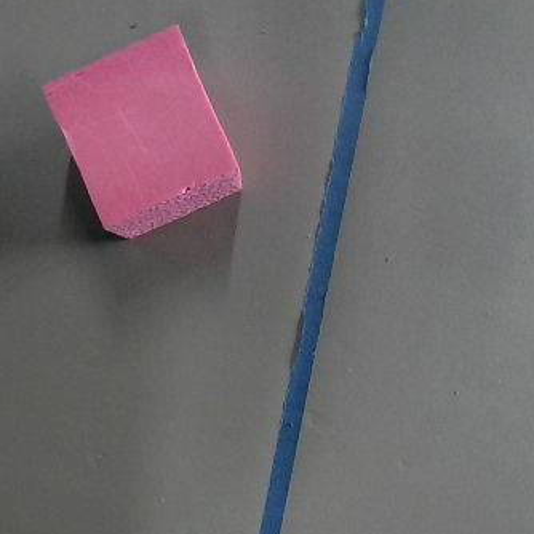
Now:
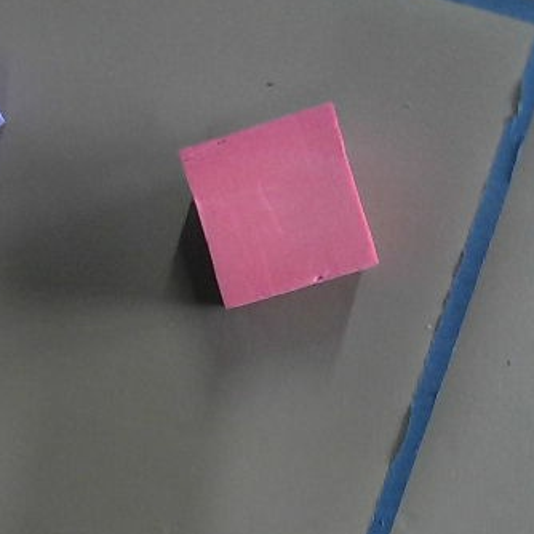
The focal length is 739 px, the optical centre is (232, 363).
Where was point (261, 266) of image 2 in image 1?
[132, 185]
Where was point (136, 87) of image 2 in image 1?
[7, 42]
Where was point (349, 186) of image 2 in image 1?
[203, 100]
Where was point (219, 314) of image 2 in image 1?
[114, 249]
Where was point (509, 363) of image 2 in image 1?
[387, 260]
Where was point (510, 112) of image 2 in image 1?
[357, 26]
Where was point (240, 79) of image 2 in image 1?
[104, 23]
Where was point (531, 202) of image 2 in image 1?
[387, 107]
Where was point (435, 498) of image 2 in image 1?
[337, 395]
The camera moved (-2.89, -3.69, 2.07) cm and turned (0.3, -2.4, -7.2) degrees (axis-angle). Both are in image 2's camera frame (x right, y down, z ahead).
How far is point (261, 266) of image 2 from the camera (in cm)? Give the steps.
Same point in image 1: (132, 185)
Lens distortion: small
Without the rotation = (132, 185) rotated by (-0.3, 2.4, 7.2) degrees = (186, 181)
Parallax in y = 181 − 266 = -85 px
Pixels from centre = 181 − 363 = -182 px
Depth = (focal length × move down − pixels from centre × move ahead) ÷ parallax = (739 × (-3.69) − (-182) × 2.07) ÷ (-85) = (-2726.91 − (-376.74)) ÷ (-85) = -2350.17 ÷ (-85) = 27.6 cm
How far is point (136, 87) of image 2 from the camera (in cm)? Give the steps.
Same point in image 1: (7, 42)
Lens distortion: small
Without the rotation = (7, 42) rotated by (-0.3, 2.4, 7.2) degrees = (82, 27)
Parallax in y = 27 − 87 = -60 px
Pixels from centre = 27 − 363 = -336 px
Depth = (focal length × move down − pixels from centre × move ahead) ÷ parallax = (739 × (-3.69) − (-336) × 2.07) ÷ (-60) = (-2726.91 − (-695.52)) ÷ (-60) = -2031.39 ÷ (-60) = 33.9 cm
